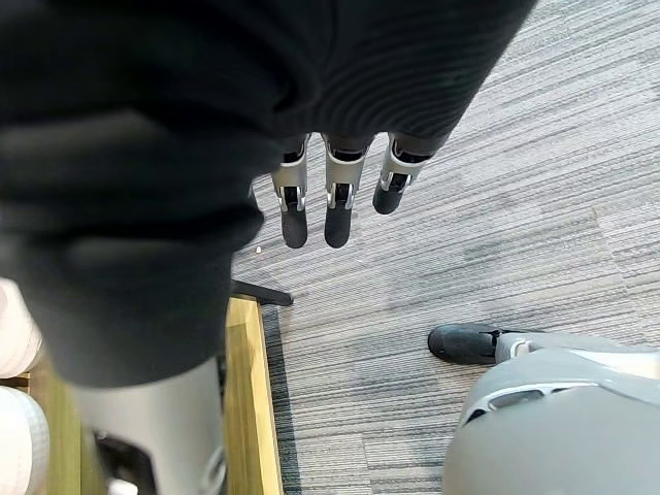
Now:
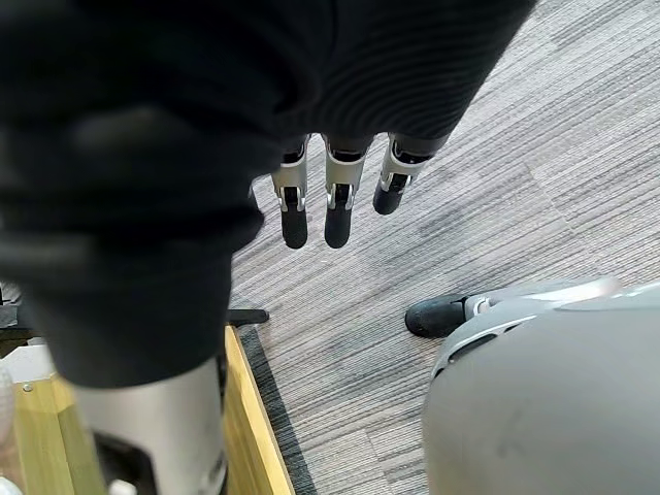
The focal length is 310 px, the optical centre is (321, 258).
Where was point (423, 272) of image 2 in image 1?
[458, 295]
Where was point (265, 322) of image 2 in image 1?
[288, 306]
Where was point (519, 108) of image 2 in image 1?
[600, 151]
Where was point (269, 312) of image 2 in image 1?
[294, 298]
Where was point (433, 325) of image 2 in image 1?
[456, 350]
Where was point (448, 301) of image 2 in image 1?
[477, 330]
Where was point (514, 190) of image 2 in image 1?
[575, 233]
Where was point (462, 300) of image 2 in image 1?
[493, 333]
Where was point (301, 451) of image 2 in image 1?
[295, 438]
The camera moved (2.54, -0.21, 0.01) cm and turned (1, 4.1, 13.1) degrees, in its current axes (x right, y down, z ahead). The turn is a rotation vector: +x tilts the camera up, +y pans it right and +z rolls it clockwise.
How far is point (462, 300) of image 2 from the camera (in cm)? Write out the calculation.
In image 1: (493, 333)
Lens distortion: small
Corrected for the turn = (493, 333) rotated by (-1, -4.1, -13.1) degrees = (478, 299)
Disparity in x = 478 − 462 = 16 px
Pixels from centre = 478 − 321 = 157 px
Depth = (focal length × move right − pixels from centre × move ahead) / disparity = (310 × 2.54 − 157 × 0.01) / 16 = (787.4 − 1.57) / 16 = 785.83 / 16 = 49.1 cm
